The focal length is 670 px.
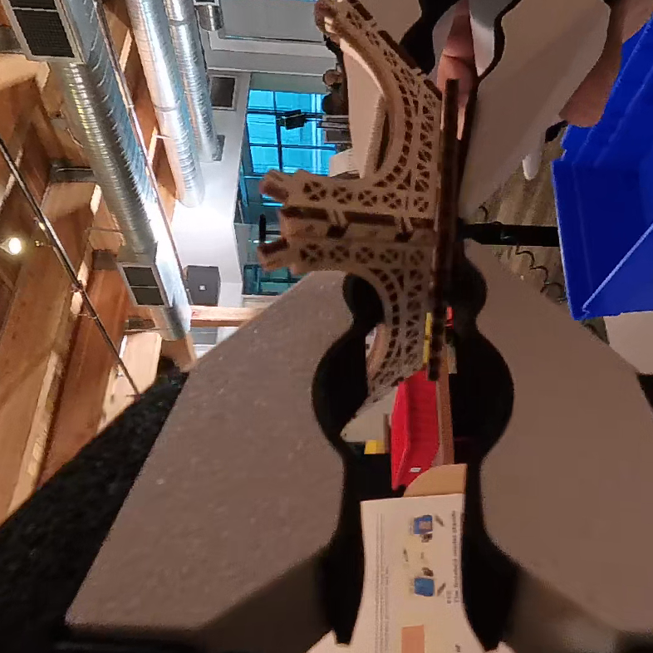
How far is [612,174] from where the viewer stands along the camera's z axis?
0.75 metres

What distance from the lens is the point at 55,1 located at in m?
3.77

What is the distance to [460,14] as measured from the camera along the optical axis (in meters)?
0.23

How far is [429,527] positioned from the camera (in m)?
0.61

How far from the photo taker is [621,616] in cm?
6.2

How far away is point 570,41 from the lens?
0.15m

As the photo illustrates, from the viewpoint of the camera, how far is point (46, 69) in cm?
473.6

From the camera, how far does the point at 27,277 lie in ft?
17.37

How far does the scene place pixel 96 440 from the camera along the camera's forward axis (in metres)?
0.09
